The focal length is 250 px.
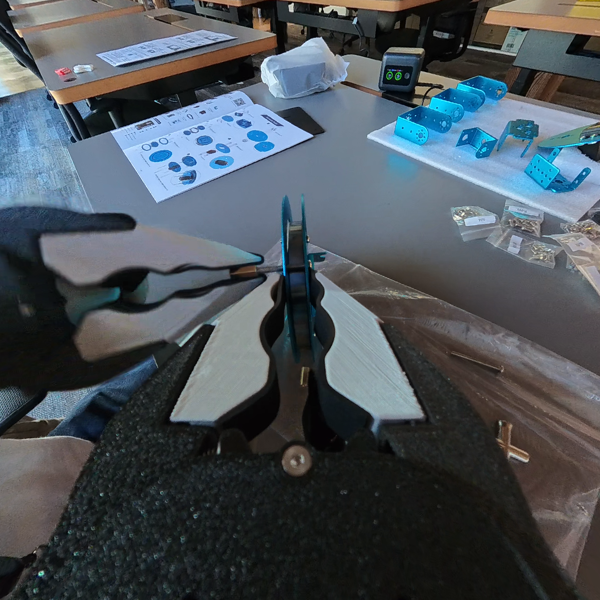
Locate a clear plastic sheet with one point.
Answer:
(454,324)

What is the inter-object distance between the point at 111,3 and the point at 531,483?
3097 millimetres

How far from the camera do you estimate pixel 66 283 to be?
0.409 ft

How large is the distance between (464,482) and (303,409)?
155 millimetres

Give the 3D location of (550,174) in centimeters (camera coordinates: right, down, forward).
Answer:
(30.4, -15.2, 30.6)

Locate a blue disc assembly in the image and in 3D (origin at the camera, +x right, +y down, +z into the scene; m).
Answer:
(293, 233), at (-0.003, -0.036, 0.136)

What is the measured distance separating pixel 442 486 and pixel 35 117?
445.6cm

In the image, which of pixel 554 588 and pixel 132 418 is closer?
pixel 554 588

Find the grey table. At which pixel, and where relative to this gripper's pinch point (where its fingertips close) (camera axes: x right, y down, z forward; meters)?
(373, 207), offset (0.096, -0.104, 0.175)

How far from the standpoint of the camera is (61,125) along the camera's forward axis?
257.9 centimetres

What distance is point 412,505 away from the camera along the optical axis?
4.5 cm

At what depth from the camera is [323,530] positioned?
1.67 inches

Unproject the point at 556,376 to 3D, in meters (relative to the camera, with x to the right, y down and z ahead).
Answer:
(0.198, 0.059, 0.195)

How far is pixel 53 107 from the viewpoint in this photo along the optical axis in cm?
291.4

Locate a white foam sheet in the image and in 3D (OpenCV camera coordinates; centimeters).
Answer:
(454,152), at (23.4, -22.3, 38.0)

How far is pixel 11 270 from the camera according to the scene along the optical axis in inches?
4.54

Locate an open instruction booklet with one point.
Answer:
(207, 142)

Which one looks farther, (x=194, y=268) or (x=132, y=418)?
(x=194, y=268)

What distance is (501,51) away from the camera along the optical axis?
9.524 feet

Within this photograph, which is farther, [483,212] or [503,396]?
[483,212]

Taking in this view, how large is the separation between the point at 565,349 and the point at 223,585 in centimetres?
28.4

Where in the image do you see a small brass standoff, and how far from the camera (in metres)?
(245, 272), 0.146 metres

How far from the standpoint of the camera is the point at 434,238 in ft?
0.946
